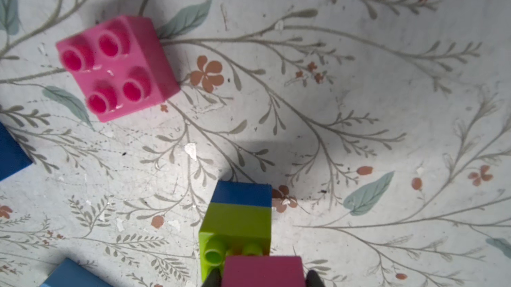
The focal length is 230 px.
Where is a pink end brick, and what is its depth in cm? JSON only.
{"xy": [113, 57], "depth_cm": 8.4}
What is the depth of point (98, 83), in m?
0.093
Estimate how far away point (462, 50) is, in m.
0.100
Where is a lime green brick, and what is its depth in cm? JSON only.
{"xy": [236, 227], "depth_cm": 10.3}
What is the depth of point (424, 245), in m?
0.147
